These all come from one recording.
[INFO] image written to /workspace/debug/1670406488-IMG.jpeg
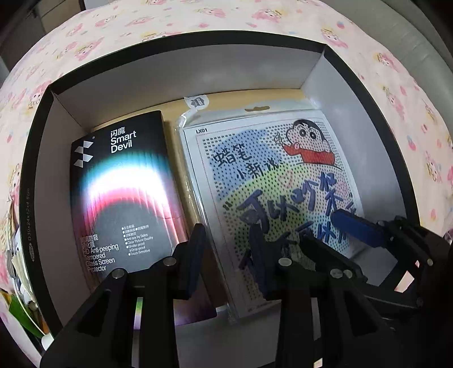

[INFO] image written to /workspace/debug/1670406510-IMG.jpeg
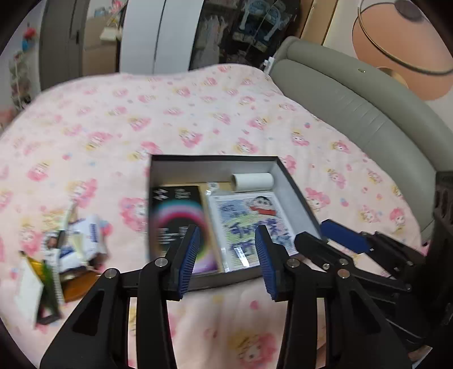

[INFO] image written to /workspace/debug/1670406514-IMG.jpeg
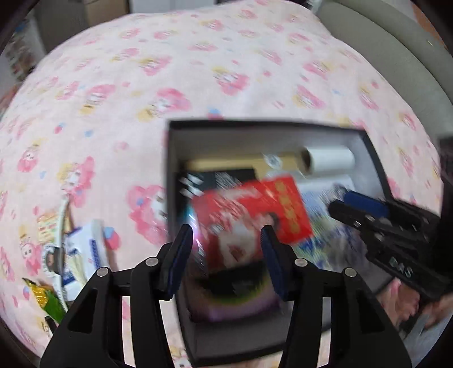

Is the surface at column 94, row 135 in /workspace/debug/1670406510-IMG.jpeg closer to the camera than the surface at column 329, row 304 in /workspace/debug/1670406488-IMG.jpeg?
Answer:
No
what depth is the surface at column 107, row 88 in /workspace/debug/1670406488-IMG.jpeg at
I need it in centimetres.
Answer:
11.7 cm
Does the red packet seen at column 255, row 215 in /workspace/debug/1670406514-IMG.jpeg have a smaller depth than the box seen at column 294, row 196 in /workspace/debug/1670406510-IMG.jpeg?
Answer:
Yes
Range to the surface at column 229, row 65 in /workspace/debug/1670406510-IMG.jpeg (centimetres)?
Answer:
94.6 cm
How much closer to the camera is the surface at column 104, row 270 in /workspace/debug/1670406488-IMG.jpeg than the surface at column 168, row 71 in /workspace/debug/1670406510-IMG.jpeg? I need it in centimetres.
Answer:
142.1 cm
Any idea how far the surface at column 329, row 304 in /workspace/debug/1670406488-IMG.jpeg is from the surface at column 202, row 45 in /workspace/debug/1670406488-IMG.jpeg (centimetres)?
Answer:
19.2 cm
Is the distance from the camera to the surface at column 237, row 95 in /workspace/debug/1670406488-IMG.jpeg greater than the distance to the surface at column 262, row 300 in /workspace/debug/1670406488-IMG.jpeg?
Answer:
Yes
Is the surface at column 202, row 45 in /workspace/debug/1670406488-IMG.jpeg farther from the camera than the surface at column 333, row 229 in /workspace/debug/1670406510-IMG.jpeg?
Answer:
No
